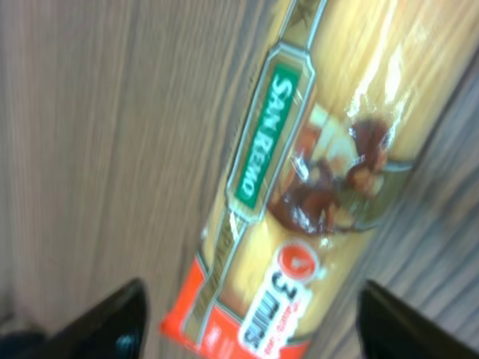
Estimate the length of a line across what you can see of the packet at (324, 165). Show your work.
Actual span ~ 7.2 cm
Endpoints: (244, 122), (392, 202)
Span in pixels = sqrt((392 - 244)**2 + (202 - 122)**2) = 168 px
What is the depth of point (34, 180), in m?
0.326
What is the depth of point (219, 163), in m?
0.200
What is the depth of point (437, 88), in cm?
11.3
